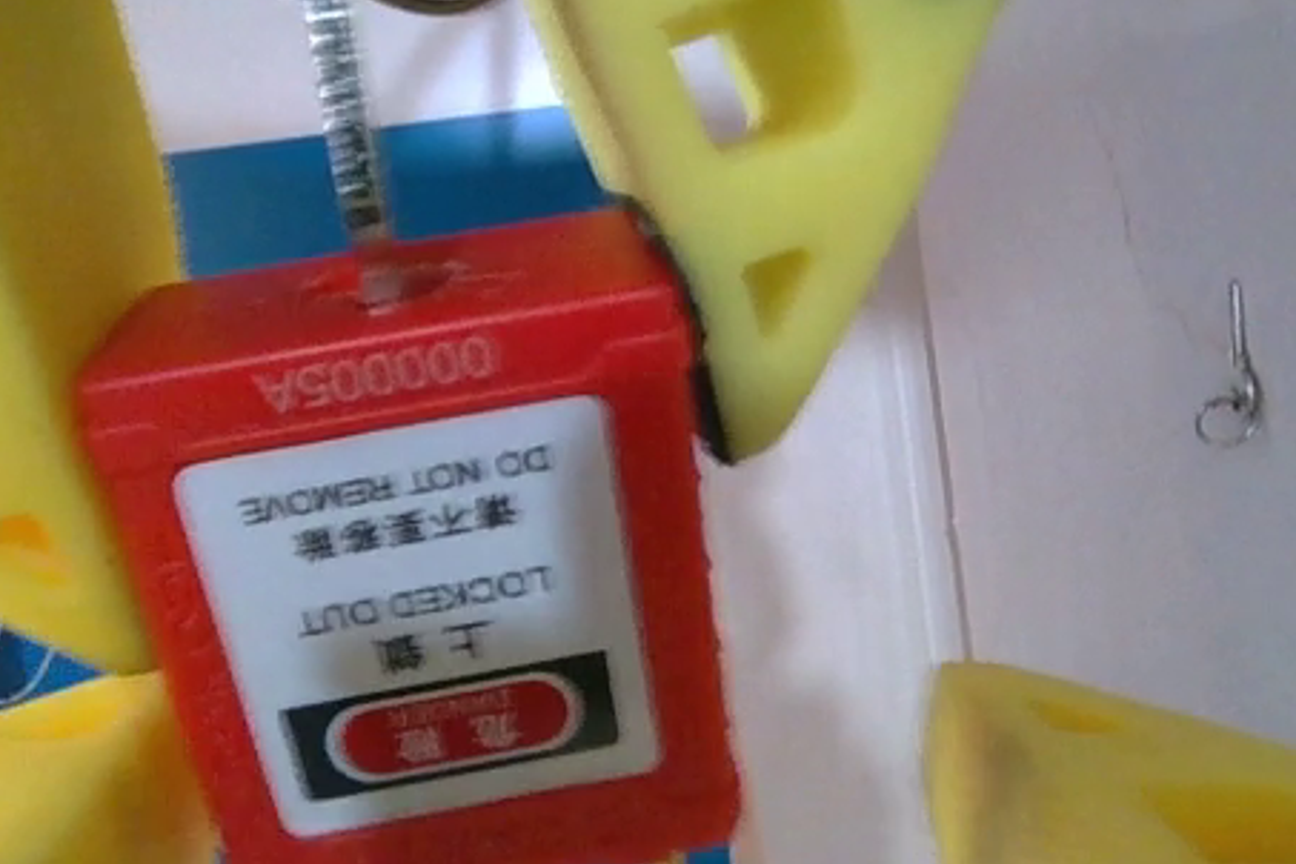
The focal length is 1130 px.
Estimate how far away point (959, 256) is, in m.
0.497
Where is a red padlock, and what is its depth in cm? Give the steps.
Location: (410, 576)
Opposite edges: (144, 611), (701, 526)
Apparent size = √((701 - 144)² + (611 - 526)²) = 563 px
Physical size ≈ 3.6 cm
Distance from the camera = focal length · physical size / apparent size = 1130 · 3.6 / 563 = 7.2 cm
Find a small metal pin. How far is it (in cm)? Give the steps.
Location: (1245, 387)
Opposite edges: (1230, 284), (1230, 444)
Apparent size = 444 - 284 = 160 px
Physical size ≈ 4.2 cm
Distance from the camera = focal length · physical size / apparent size = 1130 · 4.2 / 160 = 29.7 cm
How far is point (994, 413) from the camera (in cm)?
47.5
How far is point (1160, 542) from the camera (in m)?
0.333
